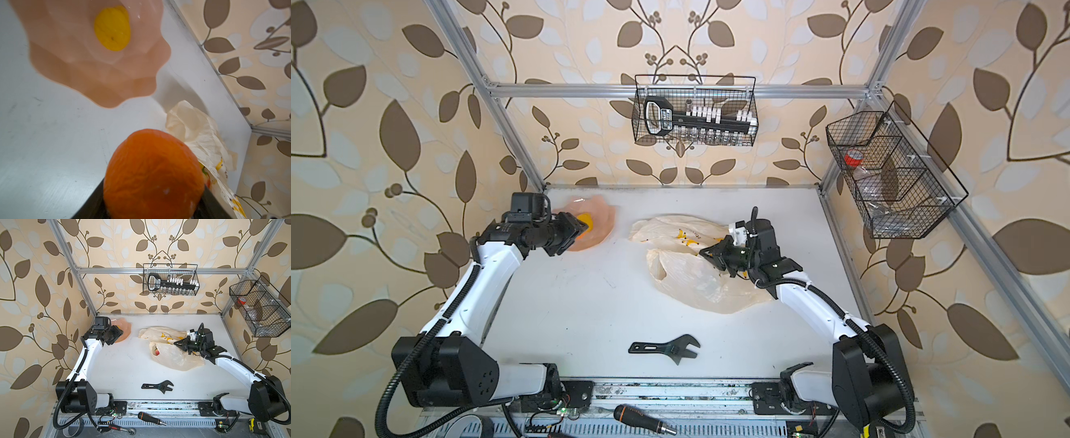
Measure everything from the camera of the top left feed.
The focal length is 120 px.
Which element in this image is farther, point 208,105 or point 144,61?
point 208,105

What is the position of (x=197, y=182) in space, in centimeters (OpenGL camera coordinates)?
(2.9, -3.7, -6.5)

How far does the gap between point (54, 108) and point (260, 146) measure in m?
1.018

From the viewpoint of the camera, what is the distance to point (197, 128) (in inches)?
11.46

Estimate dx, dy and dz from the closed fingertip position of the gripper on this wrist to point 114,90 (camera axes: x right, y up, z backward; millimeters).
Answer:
(-67, 85, -151)

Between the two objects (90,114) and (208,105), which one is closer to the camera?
(90,114)

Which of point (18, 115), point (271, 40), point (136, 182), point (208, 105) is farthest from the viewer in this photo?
point (208, 105)

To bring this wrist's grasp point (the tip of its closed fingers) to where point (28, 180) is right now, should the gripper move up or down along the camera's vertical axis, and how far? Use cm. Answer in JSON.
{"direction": "down", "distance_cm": 6.1}

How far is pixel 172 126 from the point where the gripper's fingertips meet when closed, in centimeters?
19.0

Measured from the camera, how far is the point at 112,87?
0.821 ft

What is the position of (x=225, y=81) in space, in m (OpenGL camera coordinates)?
(0.375, 0.121, -0.549)

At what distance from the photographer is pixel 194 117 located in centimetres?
29.6

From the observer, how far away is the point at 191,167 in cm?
6.7

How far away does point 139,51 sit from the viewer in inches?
11.30

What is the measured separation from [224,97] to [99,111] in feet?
1.718

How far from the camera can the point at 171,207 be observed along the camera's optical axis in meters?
0.058

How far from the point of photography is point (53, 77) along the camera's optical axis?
17.6 centimetres

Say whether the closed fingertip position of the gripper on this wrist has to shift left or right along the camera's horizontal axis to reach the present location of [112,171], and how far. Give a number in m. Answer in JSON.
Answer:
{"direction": "left", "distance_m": 0.024}

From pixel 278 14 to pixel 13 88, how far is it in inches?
22.51

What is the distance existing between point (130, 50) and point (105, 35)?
7.3 centimetres

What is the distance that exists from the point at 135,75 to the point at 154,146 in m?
0.229

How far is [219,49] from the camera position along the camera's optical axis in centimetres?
43.4

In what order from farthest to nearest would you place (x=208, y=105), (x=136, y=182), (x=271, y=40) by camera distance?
1. (x=208, y=105)
2. (x=271, y=40)
3. (x=136, y=182)

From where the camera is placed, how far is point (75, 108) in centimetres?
24.5

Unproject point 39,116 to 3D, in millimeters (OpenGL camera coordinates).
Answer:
(-180, -11, -220)

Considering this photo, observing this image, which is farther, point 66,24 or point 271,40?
point 271,40

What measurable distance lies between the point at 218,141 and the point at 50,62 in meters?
0.389
